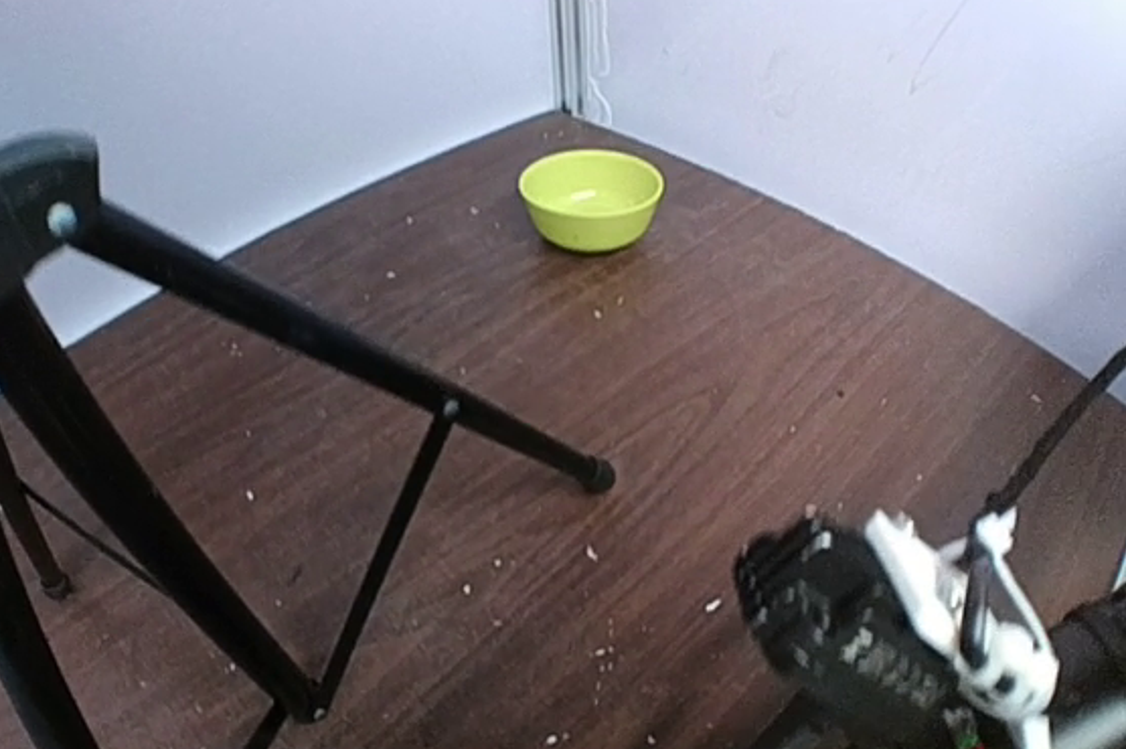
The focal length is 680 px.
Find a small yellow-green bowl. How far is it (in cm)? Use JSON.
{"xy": [584, 179], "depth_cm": 54.5}
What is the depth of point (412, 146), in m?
0.689
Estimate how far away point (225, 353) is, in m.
0.494
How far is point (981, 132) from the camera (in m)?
0.428
